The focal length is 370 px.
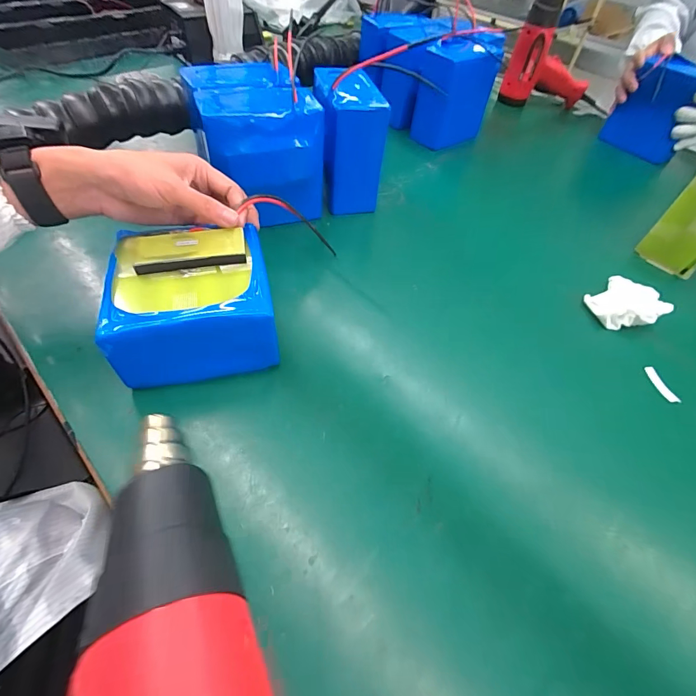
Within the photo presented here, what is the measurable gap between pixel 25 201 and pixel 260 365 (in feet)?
0.824

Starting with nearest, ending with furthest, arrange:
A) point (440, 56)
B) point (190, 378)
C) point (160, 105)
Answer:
point (190, 378) → point (160, 105) → point (440, 56)

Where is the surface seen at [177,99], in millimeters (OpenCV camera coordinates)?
(-263, -384, 565)

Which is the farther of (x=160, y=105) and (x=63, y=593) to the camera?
(x=160, y=105)

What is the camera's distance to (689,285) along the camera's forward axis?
1.684 feet

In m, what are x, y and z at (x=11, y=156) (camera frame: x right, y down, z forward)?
(-0.286, -0.163, 0.311)

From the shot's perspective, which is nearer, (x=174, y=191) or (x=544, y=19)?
(x=174, y=191)

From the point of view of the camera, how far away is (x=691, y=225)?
486 millimetres

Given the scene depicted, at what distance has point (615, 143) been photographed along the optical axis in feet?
2.547

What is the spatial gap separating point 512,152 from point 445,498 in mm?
707

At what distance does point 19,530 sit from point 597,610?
0.606 meters

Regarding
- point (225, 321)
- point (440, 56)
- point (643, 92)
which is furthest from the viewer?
point (643, 92)

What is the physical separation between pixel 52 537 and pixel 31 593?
0.163ft

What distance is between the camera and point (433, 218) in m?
0.562

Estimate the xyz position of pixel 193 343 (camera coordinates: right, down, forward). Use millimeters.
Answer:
(-133, -4, 315)

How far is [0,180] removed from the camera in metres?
0.305

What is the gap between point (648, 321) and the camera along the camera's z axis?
42.8 centimetres

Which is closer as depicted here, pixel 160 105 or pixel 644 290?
pixel 644 290

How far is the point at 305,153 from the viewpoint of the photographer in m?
0.450

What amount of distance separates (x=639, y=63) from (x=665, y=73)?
0.066 meters

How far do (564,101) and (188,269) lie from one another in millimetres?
1015

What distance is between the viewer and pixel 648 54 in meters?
0.711

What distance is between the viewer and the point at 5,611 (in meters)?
0.310
